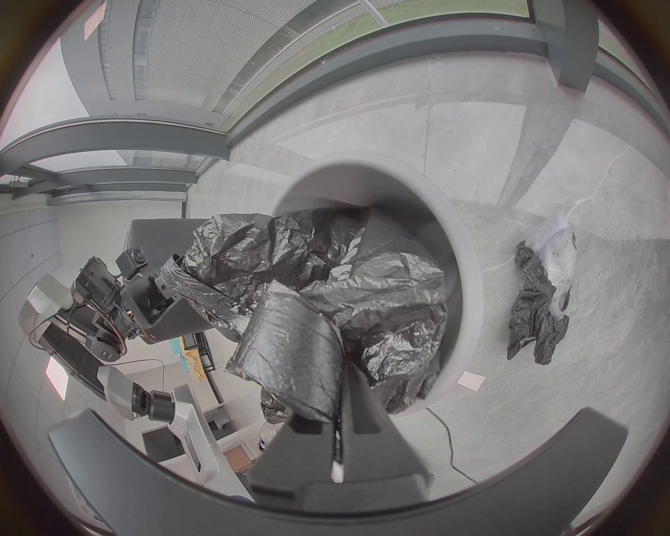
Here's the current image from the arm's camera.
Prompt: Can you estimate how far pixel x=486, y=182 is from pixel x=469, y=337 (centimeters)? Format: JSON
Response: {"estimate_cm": 28.8}

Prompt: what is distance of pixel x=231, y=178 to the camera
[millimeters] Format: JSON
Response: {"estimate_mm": 929}

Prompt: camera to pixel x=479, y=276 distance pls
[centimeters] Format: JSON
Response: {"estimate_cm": 7.3}

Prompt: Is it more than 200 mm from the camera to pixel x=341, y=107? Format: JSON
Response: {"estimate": true}

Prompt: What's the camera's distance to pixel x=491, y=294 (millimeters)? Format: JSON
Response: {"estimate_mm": 237}

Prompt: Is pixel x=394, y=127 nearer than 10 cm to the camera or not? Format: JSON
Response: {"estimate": false}

